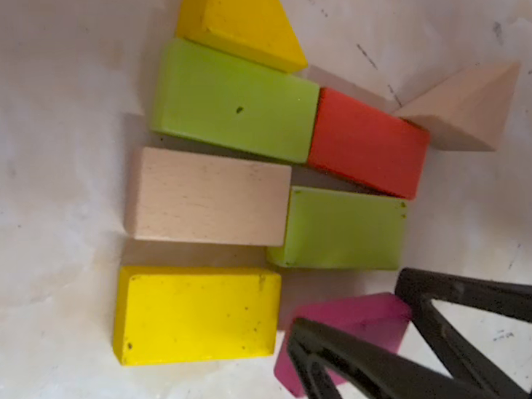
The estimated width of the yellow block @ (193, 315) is 3.1 cm.
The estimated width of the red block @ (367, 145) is 3.0 cm.
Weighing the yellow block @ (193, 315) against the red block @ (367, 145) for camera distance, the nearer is the yellow block.
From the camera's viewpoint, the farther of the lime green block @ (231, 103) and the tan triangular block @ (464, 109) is the tan triangular block.
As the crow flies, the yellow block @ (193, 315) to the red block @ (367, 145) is 9.5 cm.
